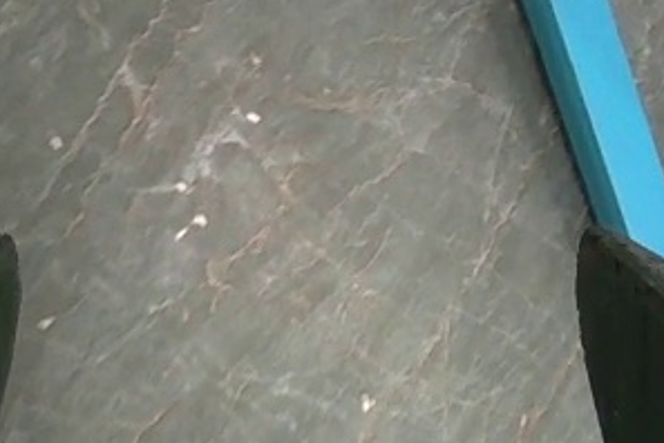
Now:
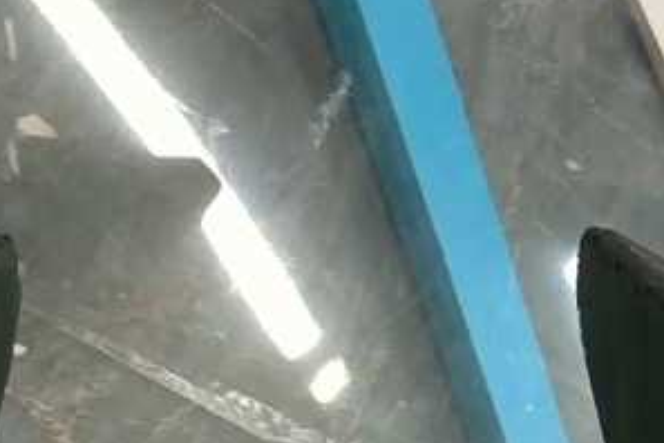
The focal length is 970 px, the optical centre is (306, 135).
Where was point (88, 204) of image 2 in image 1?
[304, 22]
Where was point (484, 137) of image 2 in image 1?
[617, 6]
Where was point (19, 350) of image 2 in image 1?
[255, 118]
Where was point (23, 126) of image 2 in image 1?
out of view
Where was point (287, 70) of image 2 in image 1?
out of view
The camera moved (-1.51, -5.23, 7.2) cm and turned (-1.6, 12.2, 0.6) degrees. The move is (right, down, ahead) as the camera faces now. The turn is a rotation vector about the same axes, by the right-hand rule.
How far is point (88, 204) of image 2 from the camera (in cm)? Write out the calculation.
Match in image 1: (304, 22)
Lens distortion: small
Corrected for the turn = (304, 22) rotated by (1.6, -12.2, -0.6) degrees = (92, -8)
Parallax in y = -8 - 204 = -212 px
Pixels from centre = -8 - 135 = -143 px
Depth = (focal length · move down - pixels from centre · move ahead) / parallax = (970 · (-5.23) - (-143) · 7.2) / (-212) = (-5073.1 - (-1029.6)) / (-212) = -4043.5 / (-212) = 19.1 cm
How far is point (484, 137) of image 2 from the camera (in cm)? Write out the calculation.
Match in image 1: (617, 6)
Lens distortion: small
Corrected for the turn = (617, 6) rotated by (1.6, -12.2, -0.6) degrees = (400, -18)
Parallax in y = -18 - 137 = -155 px
Pixels from centre = -18 - 135 = -153 px
Depth = (focal length · move down - pixels from centre · move ahead) / parallax = (970 · (-5.23) - (-153) · 7.2) / (-155) = (-5073.1 - (-1101.6)) / (-155) = -3971.5 / (-155) = 25.6 cm
